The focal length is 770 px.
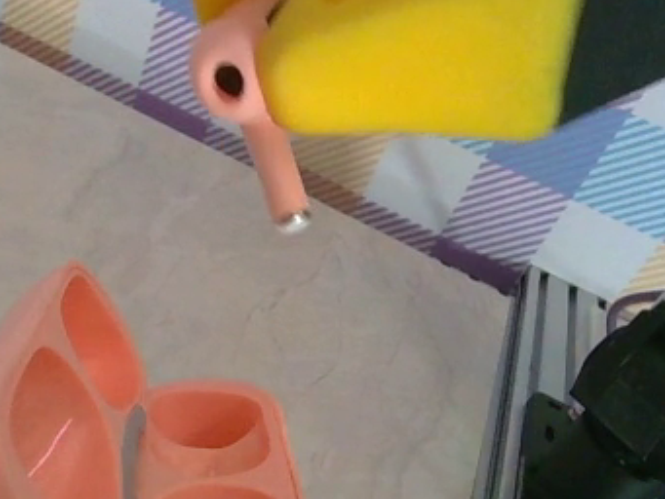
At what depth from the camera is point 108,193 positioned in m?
0.599

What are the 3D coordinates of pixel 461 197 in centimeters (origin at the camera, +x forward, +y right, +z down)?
(77.7, 12.1, -4.8)

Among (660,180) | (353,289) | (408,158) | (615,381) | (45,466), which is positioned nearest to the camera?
(45,466)

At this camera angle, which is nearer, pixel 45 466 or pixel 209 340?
pixel 45 466

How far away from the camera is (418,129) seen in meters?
0.106

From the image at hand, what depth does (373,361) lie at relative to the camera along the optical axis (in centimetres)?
55.6

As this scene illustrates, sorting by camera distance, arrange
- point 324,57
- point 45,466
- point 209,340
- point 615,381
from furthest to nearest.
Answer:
point 209,340 → point 615,381 → point 324,57 → point 45,466

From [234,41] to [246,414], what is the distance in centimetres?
4.6

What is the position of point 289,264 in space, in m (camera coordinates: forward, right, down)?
(0.618, -0.035, 0.012)

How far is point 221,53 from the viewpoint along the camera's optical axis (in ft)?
0.316

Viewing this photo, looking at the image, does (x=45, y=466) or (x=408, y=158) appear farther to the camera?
(x=408, y=158)

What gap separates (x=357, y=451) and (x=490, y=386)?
0.155 m

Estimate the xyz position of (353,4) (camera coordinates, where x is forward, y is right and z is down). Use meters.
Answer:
(0.090, 0.002, -0.027)

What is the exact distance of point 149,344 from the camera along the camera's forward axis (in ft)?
1.559

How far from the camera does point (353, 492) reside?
0.444 metres

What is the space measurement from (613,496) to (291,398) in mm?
198

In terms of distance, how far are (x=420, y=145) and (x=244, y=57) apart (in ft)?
2.232

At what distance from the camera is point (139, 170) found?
2.121 feet

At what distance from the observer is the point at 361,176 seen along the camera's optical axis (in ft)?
2.602

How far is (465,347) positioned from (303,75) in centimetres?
54.4

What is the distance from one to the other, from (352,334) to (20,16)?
53.1 cm

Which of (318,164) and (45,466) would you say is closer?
(45,466)

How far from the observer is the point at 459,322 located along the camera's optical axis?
648mm
